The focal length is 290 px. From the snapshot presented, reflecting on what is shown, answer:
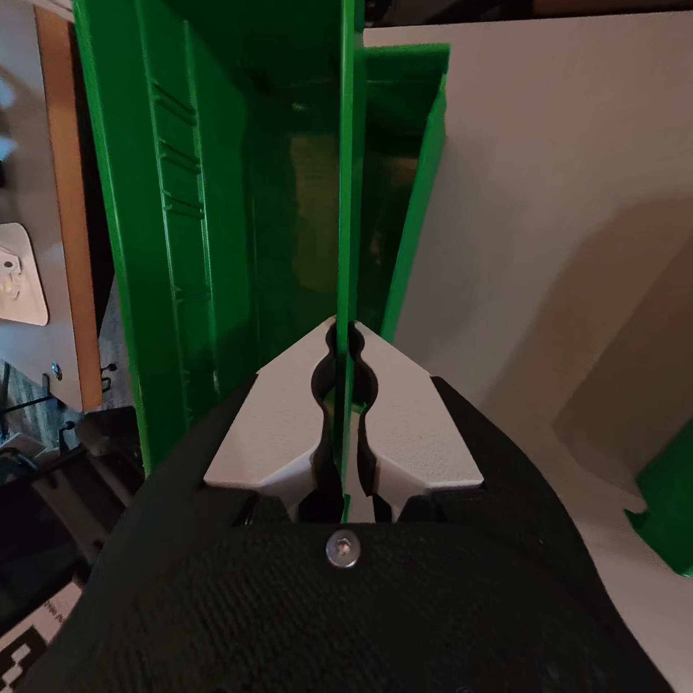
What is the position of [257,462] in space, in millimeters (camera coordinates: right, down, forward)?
(-21, 27, 69)

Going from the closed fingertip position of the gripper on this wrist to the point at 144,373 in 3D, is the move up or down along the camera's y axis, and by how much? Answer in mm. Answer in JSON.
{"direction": "down", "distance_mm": 27}

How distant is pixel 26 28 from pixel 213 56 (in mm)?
445

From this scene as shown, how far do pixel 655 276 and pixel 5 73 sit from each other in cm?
79.3

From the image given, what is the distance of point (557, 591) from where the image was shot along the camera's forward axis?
46 mm

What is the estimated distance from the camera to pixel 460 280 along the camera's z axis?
0.950 feet

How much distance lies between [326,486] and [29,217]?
0.64 meters

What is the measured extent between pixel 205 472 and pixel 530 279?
0.969 ft

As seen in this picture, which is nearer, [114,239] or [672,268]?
[114,239]

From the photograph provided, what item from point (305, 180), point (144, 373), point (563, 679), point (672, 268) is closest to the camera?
point (563, 679)

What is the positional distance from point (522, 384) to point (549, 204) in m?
0.16

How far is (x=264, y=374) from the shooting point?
97mm

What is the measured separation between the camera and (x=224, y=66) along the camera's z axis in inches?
6.43

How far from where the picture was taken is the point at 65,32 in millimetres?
367

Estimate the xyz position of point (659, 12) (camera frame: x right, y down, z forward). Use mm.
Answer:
(213, -227, 198)

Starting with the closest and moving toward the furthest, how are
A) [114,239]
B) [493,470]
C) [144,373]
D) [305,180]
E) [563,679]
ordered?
[563,679], [493,470], [114,239], [144,373], [305,180]

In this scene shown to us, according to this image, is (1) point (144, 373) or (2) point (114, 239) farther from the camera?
(1) point (144, 373)

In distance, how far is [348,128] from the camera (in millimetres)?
102

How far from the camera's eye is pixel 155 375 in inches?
6.17

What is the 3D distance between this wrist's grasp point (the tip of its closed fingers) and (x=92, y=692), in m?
0.13

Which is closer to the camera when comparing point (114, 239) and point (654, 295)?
point (114, 239)

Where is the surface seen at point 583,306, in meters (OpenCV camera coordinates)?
(0.207, -0.035, 0.253)

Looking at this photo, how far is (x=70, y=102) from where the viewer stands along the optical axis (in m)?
0.39

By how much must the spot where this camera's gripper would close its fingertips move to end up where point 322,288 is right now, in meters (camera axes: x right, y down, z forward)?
(-0.017, -0.028, 0.055)

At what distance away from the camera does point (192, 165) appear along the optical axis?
0.516 ft

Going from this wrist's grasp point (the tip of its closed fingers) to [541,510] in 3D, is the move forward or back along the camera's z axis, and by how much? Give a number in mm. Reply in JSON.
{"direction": "back", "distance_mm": 94}

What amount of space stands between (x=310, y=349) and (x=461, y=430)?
0.06m
